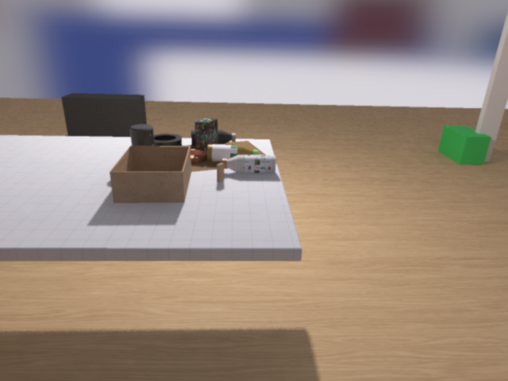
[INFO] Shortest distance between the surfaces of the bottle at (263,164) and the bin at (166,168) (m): 0.091
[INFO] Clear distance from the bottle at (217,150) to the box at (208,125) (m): 0.021
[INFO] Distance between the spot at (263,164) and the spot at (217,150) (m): 0.172
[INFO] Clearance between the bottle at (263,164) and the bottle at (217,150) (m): 0.042
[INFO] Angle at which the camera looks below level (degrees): 23
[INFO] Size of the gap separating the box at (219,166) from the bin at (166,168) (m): 0.075
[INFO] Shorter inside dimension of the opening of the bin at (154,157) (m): 0.162
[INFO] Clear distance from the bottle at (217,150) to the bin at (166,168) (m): 0.090
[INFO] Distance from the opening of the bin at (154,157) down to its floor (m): 0.077
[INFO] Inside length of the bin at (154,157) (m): 0.202
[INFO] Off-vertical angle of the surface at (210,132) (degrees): 0
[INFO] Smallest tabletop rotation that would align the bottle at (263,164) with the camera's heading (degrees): 87
